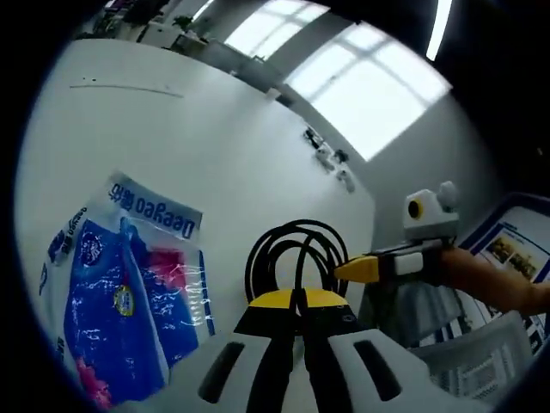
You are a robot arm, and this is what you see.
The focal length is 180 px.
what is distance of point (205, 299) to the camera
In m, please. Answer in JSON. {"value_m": 0.11}
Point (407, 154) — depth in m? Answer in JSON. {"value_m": 1.76}
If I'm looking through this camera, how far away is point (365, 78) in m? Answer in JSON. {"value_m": 1.76}
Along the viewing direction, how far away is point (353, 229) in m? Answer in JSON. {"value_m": 0.54}
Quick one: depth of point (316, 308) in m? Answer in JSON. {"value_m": 0.08}
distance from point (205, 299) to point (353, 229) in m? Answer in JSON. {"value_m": 0.50}
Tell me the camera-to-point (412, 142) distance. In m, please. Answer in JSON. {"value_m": 1.70}
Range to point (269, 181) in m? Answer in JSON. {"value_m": 0.34}
